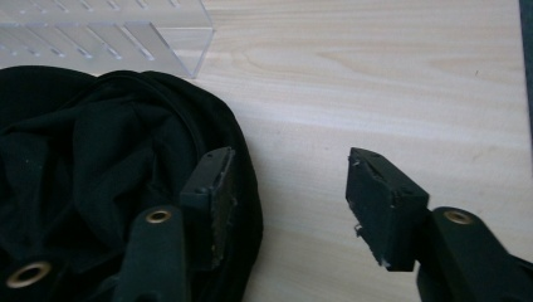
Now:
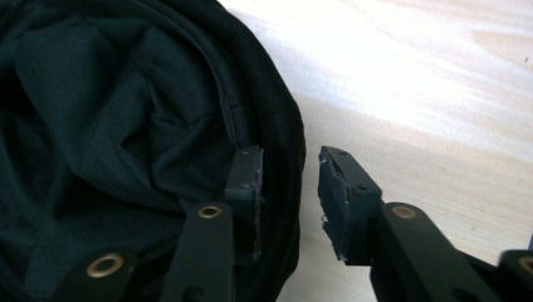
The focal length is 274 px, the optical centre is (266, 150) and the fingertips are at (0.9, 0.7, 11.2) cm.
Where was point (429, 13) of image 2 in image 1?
[391, 54]
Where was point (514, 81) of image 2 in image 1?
[472, 88]
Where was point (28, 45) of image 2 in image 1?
[88, 111]
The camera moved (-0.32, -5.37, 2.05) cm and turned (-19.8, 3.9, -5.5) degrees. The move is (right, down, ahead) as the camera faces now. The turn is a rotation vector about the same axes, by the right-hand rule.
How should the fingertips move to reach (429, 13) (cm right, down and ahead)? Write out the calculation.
In image 1: (391, 54)
Lens distortion: small
Corrected for the turn = (391, 54) rotated by (19.8, -3.9, 5.5) degrees = (406, -51)
Disparity in y = -51 - 13 = -64 px
Pixels from centre = -51 - 150 = -201 px
Depth = (focal length · move down - pixels from centre · move ahead) / disparity = (274 · (-5.37) - (-201) · 2.05) / (-64) = (-1471.38 - (-412.05)) / (-64) = -1059.33 / (-64) = 16.6 cm
Right of the camera ≈ 10.0 cm
Down from the camera ≈ -8.4 cm
Offset = (right, down, depth) - fingertips = (10.0, -8.4, 16.6) - (0.9, 0.7, 11.2) = (9.1, -9.1, 5.4) cm
Is that point where the fingertips would close? no
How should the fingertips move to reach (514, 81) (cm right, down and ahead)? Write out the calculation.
In image 1: (472, 88)
Lens distortion: small
Corrected for the turn = (472, 88) rotated by (19.8, -3.9, 5.5) degrees = (479, 5)
Disparity in y = 5 - 81 = -76 px
Pixels from centre = 5 - 150 = -145 px
Depth = (focal length · move down - pixels from centre · move ahead) / disparity = (274 · (-5.37) - (-145) · 2.05) / (-76) = (-1471.38 - (-297.25)) / (-76) = -1174.13 / (-76) = 15.4 cm
Right of the camera ≈ 14.1 cm
Down from the camera ≈ -3.9 cm
Offset = (right, down, depth) - fingertips = (14.1, -3.9, 15.4) - (0.9, 0.7, 11.2) = (13.2, -4.6, 4.2) cm
Is that point where the fingertips would close? no
